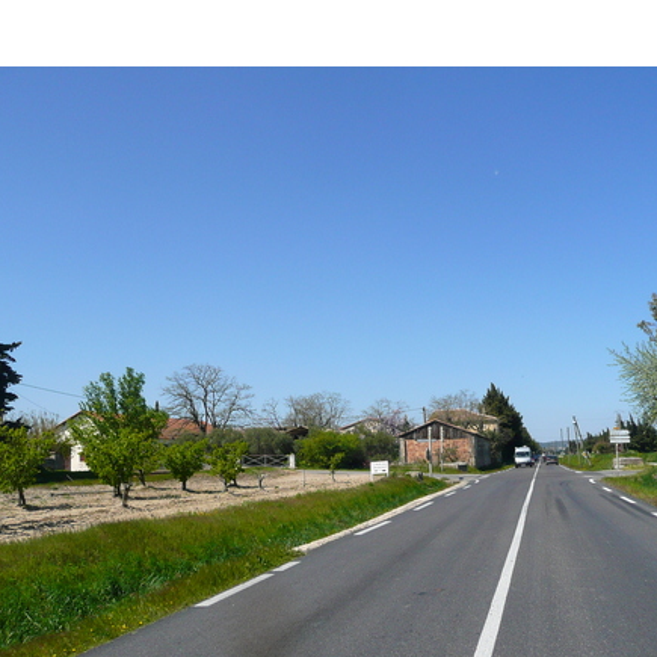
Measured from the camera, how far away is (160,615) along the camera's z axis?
672cm

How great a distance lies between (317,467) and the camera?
192 feet

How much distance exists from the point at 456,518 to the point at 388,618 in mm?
10464

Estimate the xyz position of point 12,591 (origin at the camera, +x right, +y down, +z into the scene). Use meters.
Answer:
(-3.86, 3.22, 7.90)

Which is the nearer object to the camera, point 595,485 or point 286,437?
point 595,485

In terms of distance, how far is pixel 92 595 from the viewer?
26.4 ft

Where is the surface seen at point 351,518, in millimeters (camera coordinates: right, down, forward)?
(575, 4840, 16173)

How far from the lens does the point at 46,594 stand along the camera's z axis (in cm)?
788

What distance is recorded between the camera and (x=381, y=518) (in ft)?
55.9

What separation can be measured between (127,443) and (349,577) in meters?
17.0

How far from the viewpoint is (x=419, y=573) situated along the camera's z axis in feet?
27.5

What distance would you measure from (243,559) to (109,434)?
68.1ft

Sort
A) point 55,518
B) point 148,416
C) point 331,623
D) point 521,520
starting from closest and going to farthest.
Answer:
point 331,623, point 521,520, point 55,518, point 148,416

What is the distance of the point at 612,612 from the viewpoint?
19.2 feet

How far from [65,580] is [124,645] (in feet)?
11.1

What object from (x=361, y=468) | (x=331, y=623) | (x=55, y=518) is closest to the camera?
(x=331, y=623)

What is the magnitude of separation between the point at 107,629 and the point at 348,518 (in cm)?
1040

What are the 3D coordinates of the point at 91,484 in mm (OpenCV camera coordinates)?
(-14432, 9511, 39585)

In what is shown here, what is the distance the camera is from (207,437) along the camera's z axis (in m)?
62.6

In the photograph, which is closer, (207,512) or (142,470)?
(207,512)

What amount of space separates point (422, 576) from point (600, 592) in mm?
2271

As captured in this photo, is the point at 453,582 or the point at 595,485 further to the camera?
the point at 595,485

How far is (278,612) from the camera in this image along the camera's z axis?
253 inches
